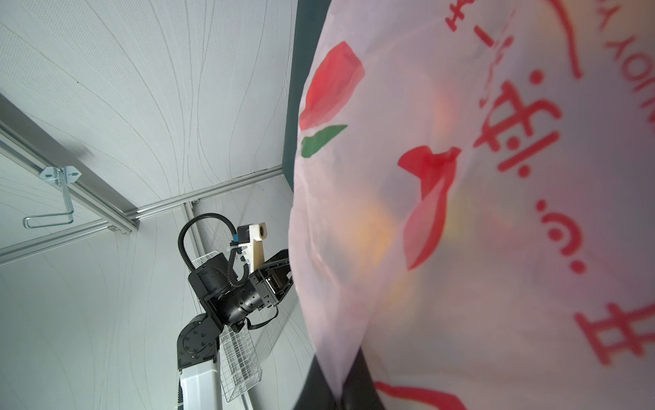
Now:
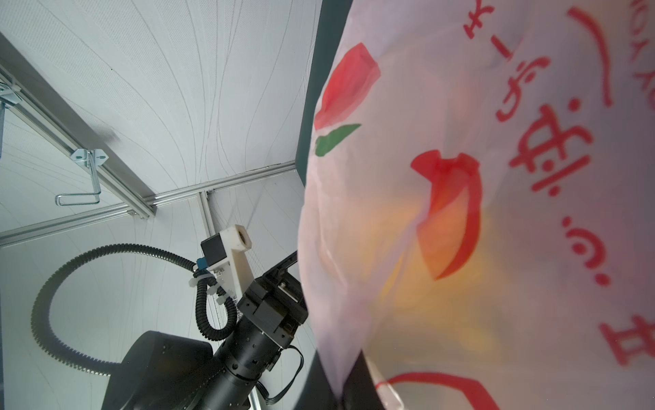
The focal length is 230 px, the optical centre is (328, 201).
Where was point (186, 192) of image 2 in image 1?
[169, 204]
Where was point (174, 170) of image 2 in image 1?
[155, 182]
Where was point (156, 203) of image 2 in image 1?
[138, 217]
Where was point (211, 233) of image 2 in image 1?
[197, 243]
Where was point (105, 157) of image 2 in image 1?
[78, 173]
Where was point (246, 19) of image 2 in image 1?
[220, 25]
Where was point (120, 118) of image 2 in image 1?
[92, 132]
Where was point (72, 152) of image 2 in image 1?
[40, 170]
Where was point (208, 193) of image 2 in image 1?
[193, 203]
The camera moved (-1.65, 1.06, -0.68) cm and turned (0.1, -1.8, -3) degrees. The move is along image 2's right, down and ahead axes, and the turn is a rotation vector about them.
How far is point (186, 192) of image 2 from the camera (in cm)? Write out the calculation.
Match in image 1: (169, 204)
Lens distortion: small
Without the rotation = (169, 204) rotated by (-0.1, 1.8, 3) degrees = (180, 196)
Disparity in x = 180 - 186 = -6 px, too small to triangulate
Depth ≈ 86.9 cm
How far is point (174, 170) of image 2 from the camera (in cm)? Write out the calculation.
Match in image 1: (155, 182)
Lens distortion: small
Without the rotation = (155, 182) rotated by (-0.1, 1.8, 3) degrees = (167, 174)
Disparity in x = 167 - 174 = -7 px, too small to triangulate
Depth ≈ 76.6 cm
